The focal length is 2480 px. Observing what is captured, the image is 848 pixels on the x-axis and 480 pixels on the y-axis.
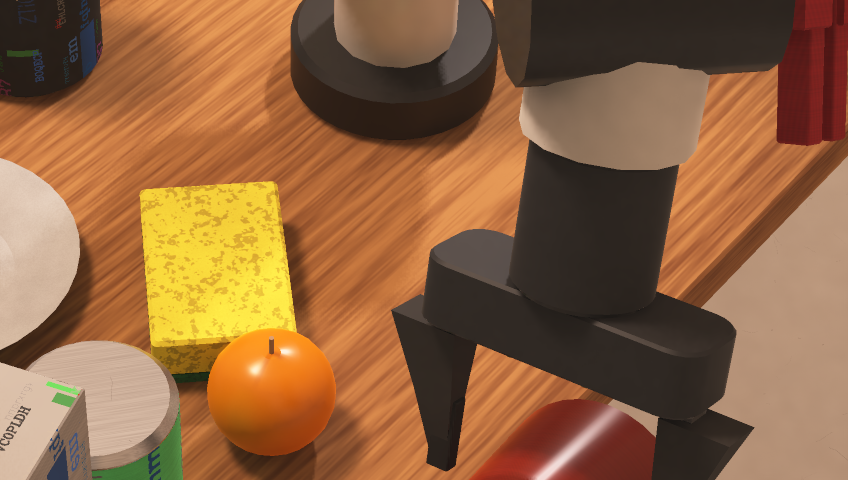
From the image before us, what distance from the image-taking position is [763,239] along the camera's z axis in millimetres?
1352

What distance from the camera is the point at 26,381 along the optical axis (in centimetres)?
99.4

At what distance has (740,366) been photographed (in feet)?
7.557

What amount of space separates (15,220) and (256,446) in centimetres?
20.8

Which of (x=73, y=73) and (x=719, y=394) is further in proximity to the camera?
(x=73, y=73)

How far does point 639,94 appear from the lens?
89.7 cm

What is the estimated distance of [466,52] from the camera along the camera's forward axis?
1.360 metres

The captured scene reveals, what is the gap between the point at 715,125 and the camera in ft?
4.523

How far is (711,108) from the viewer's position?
1388 mm

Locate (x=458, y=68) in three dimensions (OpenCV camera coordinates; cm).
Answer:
(1.9, -9.3, 135.0)

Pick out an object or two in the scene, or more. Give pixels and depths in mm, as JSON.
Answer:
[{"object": "sponge", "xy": [212, 271], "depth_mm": 1243}]

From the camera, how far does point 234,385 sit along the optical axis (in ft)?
3.828

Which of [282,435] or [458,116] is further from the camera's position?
[458,116]

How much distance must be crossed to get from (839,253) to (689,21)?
1567 mm

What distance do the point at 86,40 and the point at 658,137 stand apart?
53.4 centimetres

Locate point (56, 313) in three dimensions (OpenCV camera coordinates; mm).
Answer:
(-187, 37, 1260)

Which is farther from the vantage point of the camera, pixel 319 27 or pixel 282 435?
pixel 319 27

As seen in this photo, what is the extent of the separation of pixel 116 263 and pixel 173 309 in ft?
0.247
